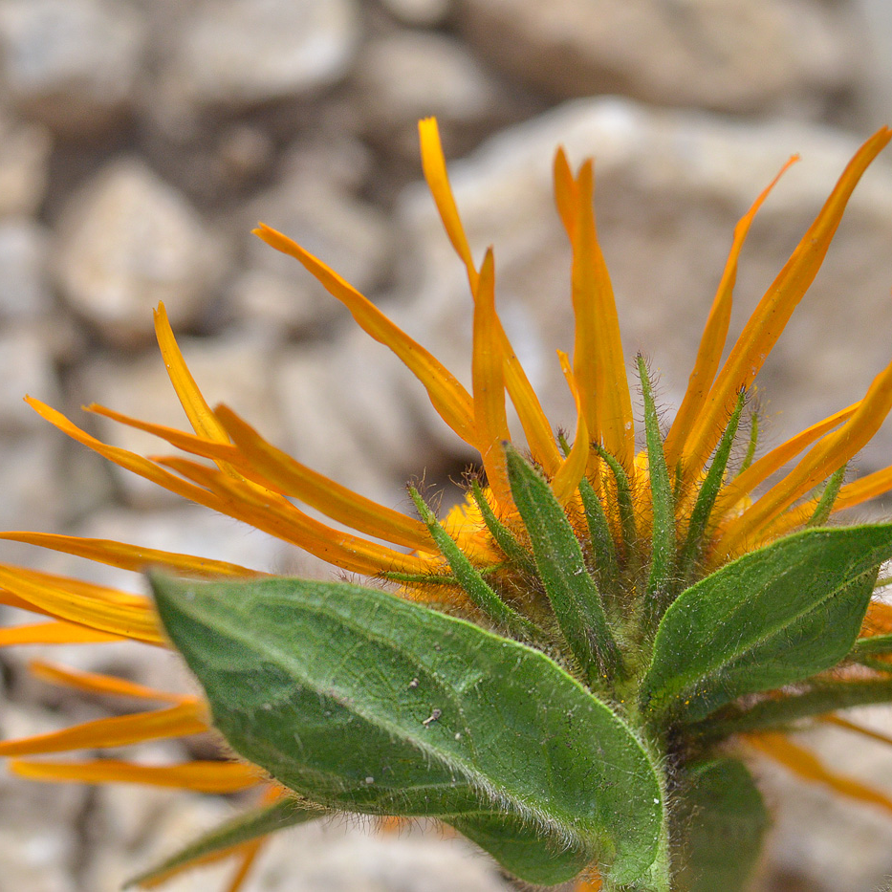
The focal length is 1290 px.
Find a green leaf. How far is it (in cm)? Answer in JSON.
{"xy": [419, 718], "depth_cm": 8.5}
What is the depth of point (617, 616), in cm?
9.7
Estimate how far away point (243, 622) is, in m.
0.080
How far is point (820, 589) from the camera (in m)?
0.087
